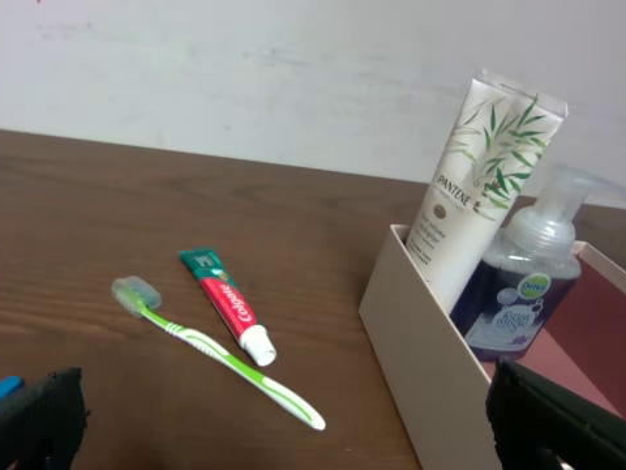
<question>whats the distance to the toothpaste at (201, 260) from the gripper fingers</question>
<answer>28.9 cm</answer>
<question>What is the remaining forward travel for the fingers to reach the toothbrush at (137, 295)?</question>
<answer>20.1 cm</answer>
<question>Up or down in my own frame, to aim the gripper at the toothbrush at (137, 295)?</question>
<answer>Down</answer>
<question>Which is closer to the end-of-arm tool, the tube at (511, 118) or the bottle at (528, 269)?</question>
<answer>The tube</answer>
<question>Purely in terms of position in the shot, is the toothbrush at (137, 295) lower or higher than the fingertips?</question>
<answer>Higher</answer>
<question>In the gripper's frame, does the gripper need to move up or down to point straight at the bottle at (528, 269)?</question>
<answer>Down</answer>
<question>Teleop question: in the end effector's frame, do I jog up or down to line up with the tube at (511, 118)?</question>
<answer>Up</answer>
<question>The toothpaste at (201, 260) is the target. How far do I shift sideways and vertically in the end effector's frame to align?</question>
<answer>Left by 6.8 cm and down by 11.3 cm</answer>
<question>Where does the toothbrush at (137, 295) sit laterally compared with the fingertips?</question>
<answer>Left by 10.8 cm</answer>
